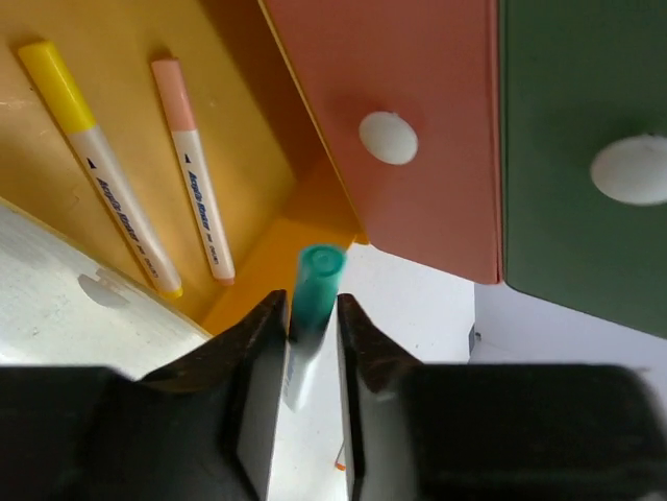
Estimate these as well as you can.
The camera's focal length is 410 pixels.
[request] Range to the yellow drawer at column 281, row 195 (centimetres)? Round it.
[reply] 27 cm or so.
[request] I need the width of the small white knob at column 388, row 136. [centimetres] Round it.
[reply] Roughly 2 cm.
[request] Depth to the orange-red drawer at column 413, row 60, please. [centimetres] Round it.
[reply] The depth is 12 cm.
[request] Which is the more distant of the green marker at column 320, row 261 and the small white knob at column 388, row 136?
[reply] The small white knob, by depth.
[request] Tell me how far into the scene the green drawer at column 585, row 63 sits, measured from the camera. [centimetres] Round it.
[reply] Maybe 9 cm.
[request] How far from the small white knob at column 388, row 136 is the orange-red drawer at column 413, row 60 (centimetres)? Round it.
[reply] Roughly 3 cm in a straight line.
